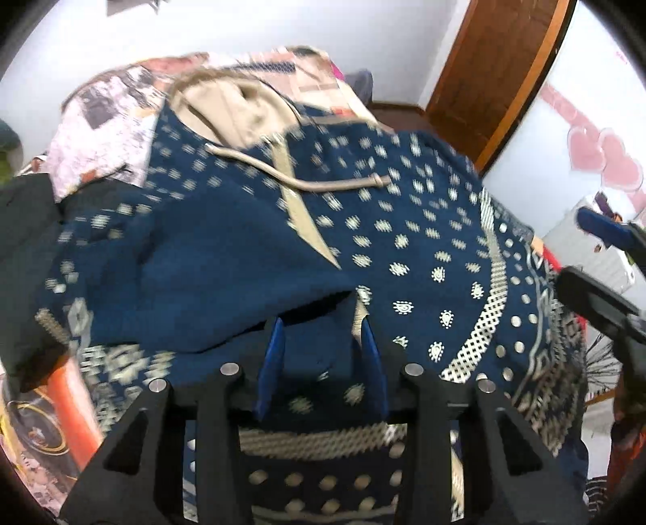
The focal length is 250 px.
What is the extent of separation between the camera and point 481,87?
1.228 m

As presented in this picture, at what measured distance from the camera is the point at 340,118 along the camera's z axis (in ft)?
0.788

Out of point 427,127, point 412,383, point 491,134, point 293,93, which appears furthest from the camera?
point 427,127

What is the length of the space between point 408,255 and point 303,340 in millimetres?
91

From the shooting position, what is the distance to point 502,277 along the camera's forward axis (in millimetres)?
151

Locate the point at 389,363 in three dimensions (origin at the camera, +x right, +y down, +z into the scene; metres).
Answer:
(0.023, 0.036, 0.080)

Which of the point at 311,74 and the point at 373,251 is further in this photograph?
the point at 311,74

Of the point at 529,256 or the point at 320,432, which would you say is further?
the point at 529,256

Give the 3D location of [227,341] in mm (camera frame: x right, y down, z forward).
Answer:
(-56, 47, 132)

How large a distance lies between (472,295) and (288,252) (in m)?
0.124

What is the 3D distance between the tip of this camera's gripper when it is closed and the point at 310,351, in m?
0.020

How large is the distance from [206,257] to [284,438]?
0.120 m

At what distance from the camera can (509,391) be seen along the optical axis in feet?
0.344

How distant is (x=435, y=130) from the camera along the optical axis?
1.735 meters

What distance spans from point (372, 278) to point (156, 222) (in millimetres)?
165

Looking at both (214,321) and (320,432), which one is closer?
(320,432)

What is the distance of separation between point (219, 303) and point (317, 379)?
0.071 m

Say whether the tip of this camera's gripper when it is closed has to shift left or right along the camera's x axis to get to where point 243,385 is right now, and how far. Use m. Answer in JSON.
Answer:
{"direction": "left", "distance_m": 0.026}

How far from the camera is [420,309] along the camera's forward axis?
0.145m

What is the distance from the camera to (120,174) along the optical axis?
254 mm

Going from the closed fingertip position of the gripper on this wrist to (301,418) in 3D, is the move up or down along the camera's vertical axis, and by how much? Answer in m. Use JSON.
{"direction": "down", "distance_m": 0.052}

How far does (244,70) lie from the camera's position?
0.428m

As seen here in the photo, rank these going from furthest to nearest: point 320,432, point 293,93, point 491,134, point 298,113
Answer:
point 491,134 > point 293,93 > point 298,113 > point 320,432

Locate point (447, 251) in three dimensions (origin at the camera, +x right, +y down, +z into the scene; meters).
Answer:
(0.091, -0.007, 0.167)

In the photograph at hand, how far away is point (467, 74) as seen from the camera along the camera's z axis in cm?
126.9

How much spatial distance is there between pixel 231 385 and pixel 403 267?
13.0 centimetres

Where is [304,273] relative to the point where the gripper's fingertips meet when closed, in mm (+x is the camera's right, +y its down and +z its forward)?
(-11, -27, 15)
